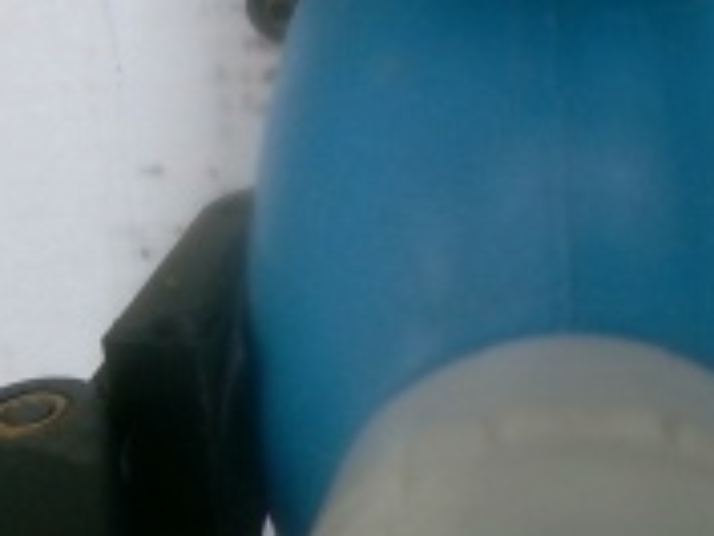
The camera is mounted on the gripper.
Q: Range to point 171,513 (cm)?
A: 8.0 centimetres
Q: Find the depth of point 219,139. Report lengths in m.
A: 0.324 metres
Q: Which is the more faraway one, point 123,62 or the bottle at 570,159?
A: point 123,62
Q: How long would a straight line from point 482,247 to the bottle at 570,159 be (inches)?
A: 0.4 inches
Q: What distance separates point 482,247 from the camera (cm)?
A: 6.7 centimetres
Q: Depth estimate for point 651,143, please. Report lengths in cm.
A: 6.5 centimetres
